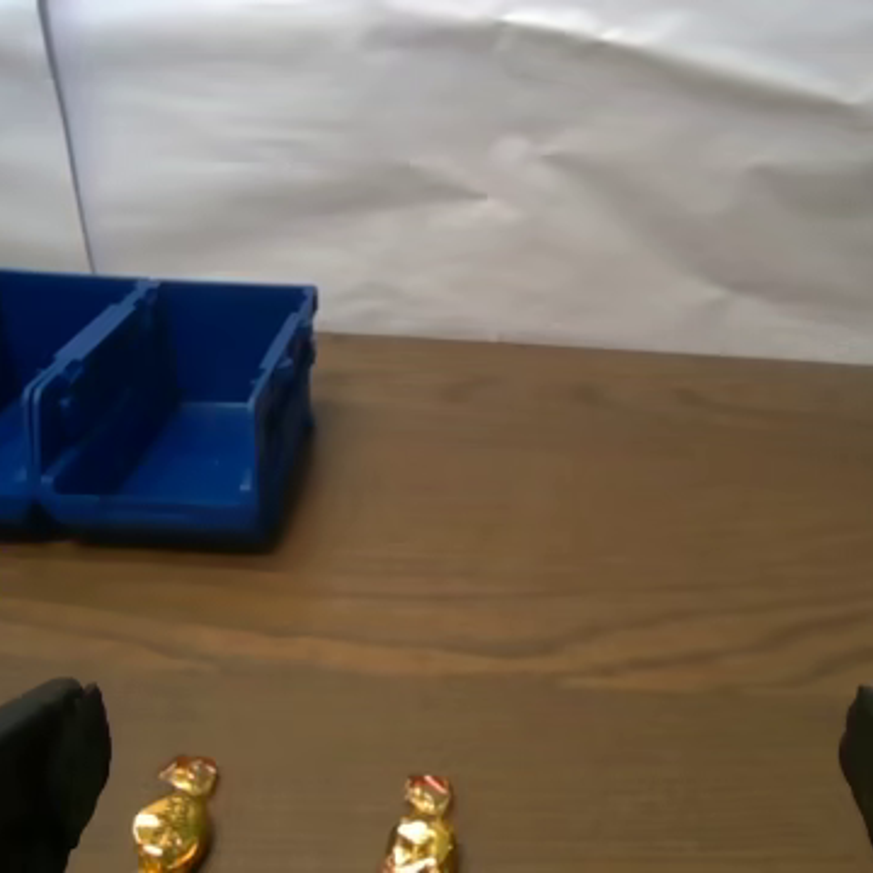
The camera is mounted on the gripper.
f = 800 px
I need the distance between the fingertips and the gold candy at pixel <173, 825>. My estimate: 19.2 cm.
